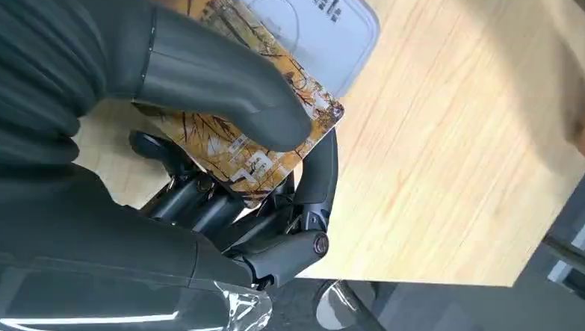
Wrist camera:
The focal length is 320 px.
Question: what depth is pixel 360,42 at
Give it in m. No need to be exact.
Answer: About 0.15 m

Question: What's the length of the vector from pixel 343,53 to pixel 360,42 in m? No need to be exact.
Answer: About 0.01 m

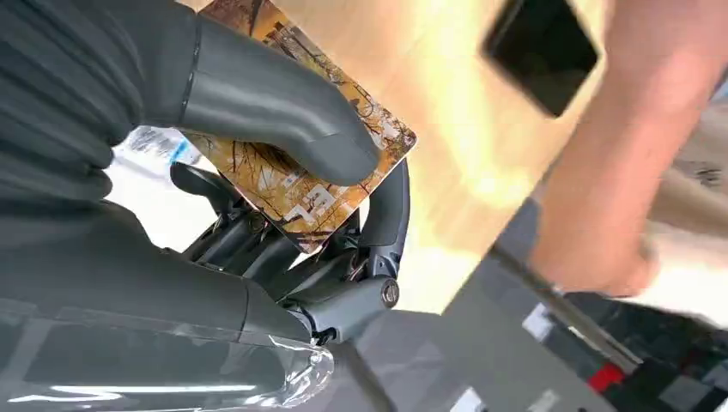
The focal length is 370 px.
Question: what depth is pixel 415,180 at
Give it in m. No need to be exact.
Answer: About 0.37 m

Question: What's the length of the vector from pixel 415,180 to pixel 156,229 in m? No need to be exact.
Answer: About 0.23 m

